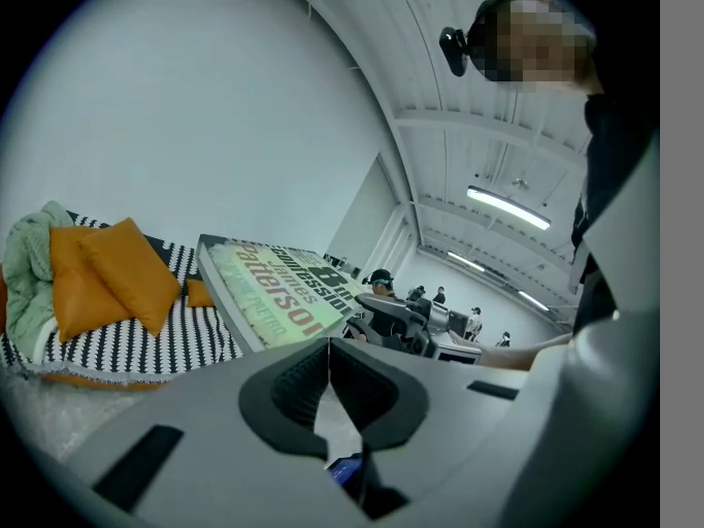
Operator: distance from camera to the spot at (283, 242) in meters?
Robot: 1.35
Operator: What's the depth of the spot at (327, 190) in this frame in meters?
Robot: 1.46
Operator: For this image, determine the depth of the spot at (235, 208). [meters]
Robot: 0.94
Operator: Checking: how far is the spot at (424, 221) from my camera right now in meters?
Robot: 4.03
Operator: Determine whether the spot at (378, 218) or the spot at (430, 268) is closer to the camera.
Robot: spot at (378, 218)
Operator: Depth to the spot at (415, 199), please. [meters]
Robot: 2.97
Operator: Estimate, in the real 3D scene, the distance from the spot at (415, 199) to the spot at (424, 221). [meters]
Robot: 1.39
